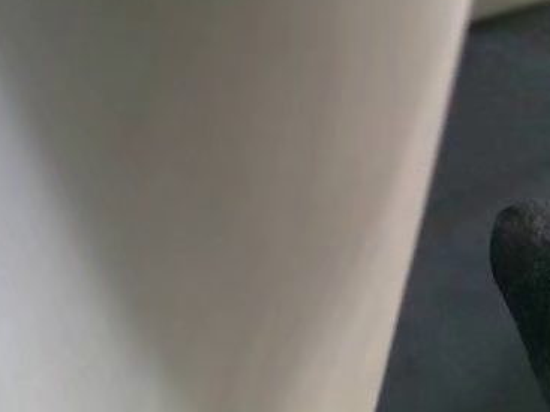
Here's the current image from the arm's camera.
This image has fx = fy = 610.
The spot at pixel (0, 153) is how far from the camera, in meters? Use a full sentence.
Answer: The estimated depth of the spot at pixel (0, 153) from the camera is 0.079m.
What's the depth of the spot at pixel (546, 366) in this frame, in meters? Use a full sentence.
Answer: The spot at pixel (546, 366) appears at a camera distance of 0.079m.
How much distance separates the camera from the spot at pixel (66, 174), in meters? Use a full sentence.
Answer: As far as I can tell, the spot at pixel (66, 174) is 0.081m from the camera.
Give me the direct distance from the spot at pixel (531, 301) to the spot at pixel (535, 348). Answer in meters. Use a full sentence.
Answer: As the crow flies, the spot at pixel (531, 301) to the spot at pixel (535, 348) is 0.006m.
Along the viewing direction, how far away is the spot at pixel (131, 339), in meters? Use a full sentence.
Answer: The spot at pixel (131, 339) sits 0.074m from the camera.
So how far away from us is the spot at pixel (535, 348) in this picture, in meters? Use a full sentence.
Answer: The distance from the camera to the spot at pixel (535, 348) is 0.081m.
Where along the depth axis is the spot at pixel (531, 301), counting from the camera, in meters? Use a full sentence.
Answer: The spot at pixel (531, 301) lies at roughly 0.083m from the camera.
